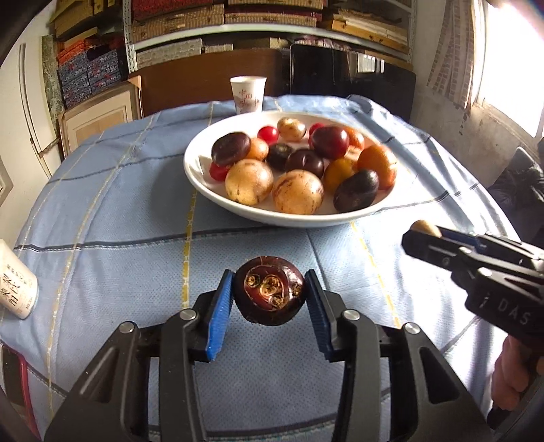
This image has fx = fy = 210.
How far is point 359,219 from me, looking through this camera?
20.2 centimetres
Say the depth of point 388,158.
17.5 centimetres
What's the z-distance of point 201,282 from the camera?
15.3 centimetres
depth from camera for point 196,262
16.4 centimetres
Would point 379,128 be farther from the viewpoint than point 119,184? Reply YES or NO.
YES
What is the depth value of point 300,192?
16.7 centimetres
